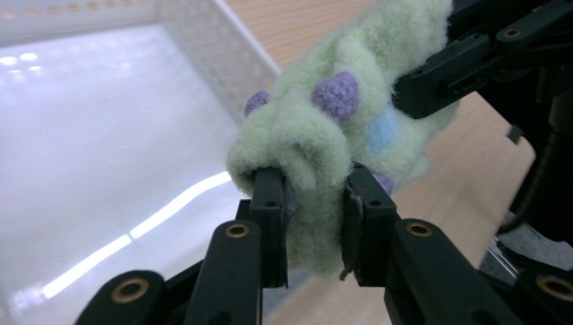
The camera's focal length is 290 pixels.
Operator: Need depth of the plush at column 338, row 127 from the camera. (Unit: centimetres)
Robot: 8.5 cm
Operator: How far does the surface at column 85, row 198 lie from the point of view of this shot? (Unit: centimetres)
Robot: 20.5 cm
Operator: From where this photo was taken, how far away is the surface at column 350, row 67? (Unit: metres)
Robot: 0.089 m
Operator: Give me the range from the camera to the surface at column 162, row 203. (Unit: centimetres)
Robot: 22.3 cm
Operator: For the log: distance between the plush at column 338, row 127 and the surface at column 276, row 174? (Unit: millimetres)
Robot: 23 mm
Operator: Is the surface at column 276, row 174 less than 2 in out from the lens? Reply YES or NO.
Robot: NO
